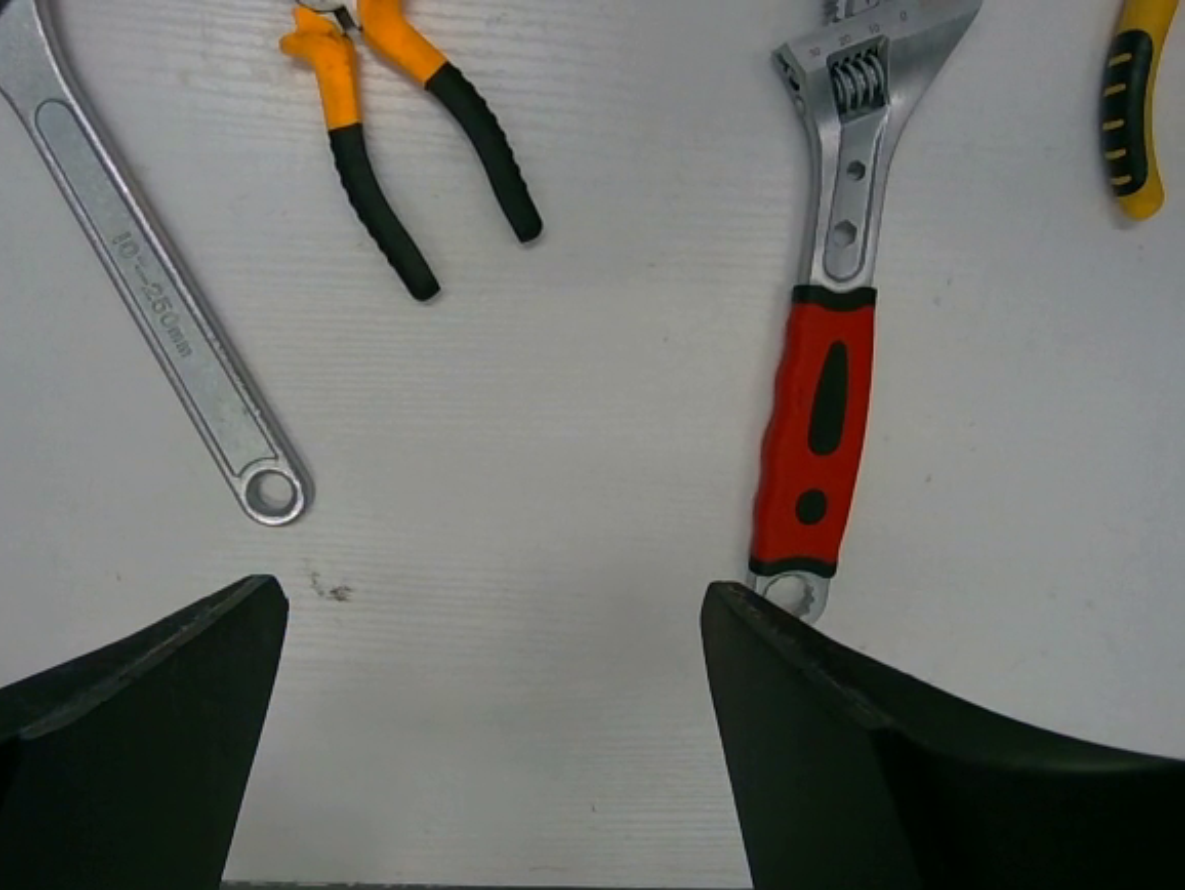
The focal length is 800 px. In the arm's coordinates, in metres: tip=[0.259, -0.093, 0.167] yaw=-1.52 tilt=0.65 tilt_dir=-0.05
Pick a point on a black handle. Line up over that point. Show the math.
Black handle: at (450, 87)
Where the gripper would land: (475, 451)
Gap right in the image ~ -0.008 m
Gap up in the image ~ 0.121 m
Image right, in the arm's axes = (cos(yaw), sin(yaw)) = (cos(-1.52), sin(-1.52)) = (0.051, -0.999)
Image up, in the arm's axes = (-sin(yaw), cos(yaw)) = (0.999, 0.051)
Move = gap right * image right + gap up * image up = -0.008 * (0.051, -0.999) + 0.121 * (0.999, 0.051) = (0.120, 0.014) m
Goal = tip + move = (0.259, -0.093) + (0.120, 0.014) = (0.379, -0.079) m
Distance to move = sqrt(0.120**2 + 0.014**2) = 0.121 m
Lined up already (within 0.02 m)? 0.121 >= 0.02, so no
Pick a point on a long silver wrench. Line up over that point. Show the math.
Long silver wrench: at (7, 39)
Where the gripper would land: (475, 451)
Gap right in the image ~ -0.146 m
Gap up in the image ~ 0.135 m
Image right, in the arm's axes = (cos(yaw), sin(yaw)) = (cos(-1.52), sin(-1.52)) = (0.051, -0.999)
Image up, in the arm's axes = (-sin(yaw), cos(yaw)) = (0.999, 0.051)
Move = gap right * image right + gap up * image up = -0.146 * (0.051, -0.999) + 0.135 * (0.999, 0.051) = (0.127, 0.153) m
Goal = tip + move = (0.259, -0.093) + (0.127, 0.153) = (0.386, 0.060) m
Distance to move = sqrt(0.127**2 + 0.153**2) = 0.199 m
Lined up already (within 0.02 m)? 0.199 >= 0.02, so no
